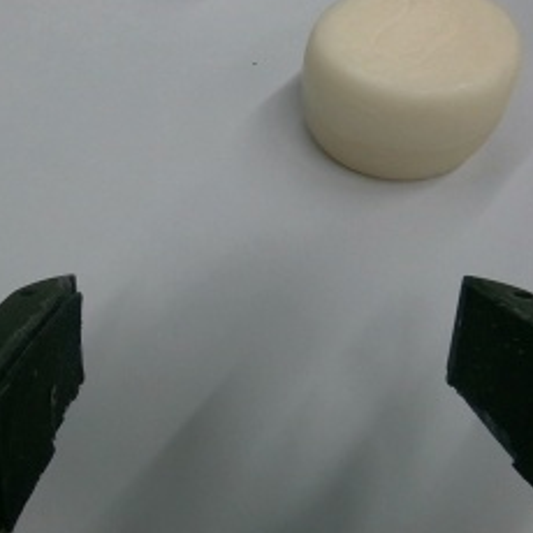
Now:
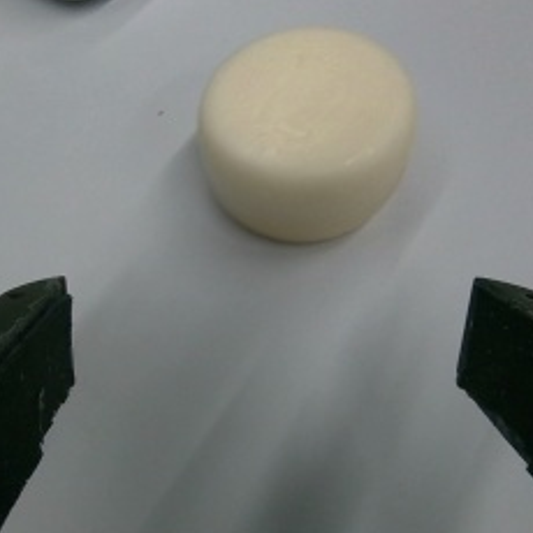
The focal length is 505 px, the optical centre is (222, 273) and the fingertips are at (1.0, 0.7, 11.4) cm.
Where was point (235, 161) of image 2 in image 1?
[345, 80]
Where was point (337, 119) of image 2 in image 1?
[447, 52]
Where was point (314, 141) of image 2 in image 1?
[423, 69]
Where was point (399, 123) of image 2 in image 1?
[508, 61]
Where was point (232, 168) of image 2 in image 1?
[342, 87]
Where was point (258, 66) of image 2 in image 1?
[370, 5]
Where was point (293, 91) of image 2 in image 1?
[404, 27]
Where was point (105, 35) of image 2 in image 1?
out of view
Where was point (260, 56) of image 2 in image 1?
out of view
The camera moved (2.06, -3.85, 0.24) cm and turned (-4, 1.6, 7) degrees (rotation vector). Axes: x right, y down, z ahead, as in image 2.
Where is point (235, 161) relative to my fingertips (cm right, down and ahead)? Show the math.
Same point in image 1: (345, 80)
Lens distortion: small
Without the rotation = (345, 80) rotated by (4, -1.6, -7) degrees = (307, 27)
Parallax in y = 27 − 161 = -134 px
Pixels from centre = 27 − 273 = -246 px
Depth = (focal length × move down − pixels from centre × move ahead) / parallax = (505 × (-3.85) − (-246) × 0.24) / (-134) = (-1944.25 − (-59.04)) / (-134) = -1885.21 / (-134) = 14.1 cm
Right of the camera = (x − centre x) × depth / focal length = (235 − 222) × 14.1 / 505 = 0.4 cm
Down from the camera = (y − centre y) × depth / focal length = (161 − 273) × 14.1 / 505 = -3.1 cm
Offset = (right, down, depth) − fingertips = (0.4, -3.1, 14.1) − (1.0, 0.7, 11.4) = (-0.6, -3.8, 2.7) cm
Between the fingers? no
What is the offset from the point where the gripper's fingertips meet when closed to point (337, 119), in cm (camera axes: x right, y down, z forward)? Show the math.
Same point in image 1: (447, 52)
Lens distortion: small
Without the rotation = (447, 52) rotated by (4, -1.6, -7) degrees = (407, -14)
Parallax in y = -14 − 119 = -133 px
Pixels from centre = -14 − 273 = -287 px
Depth = (focal length × move down − pixels from centre × move ahead) / parallax = (505 × (-3.85) − (-287) × 0.24) / (-133) = (-1944.25 − (-68.88)) / (-133) = -1875.37 / (-133) = 14.1 cm
Right of the camera = (x − centre x) × depth / focal length = (337 − 222) × 14.1 / 505 = 3.2 cm
Down from the camera = (y − centre y) × depth / focal length = (119 − 273) × 14.1 / 505 = -4.3 cm
Offset = (right, down, depth) − fingertips = (3.2, -4.3, 14.1) − (1.0, 0.7, 11.4) = (2.2, -5.0, 2.7) cm
Between the fingers? no
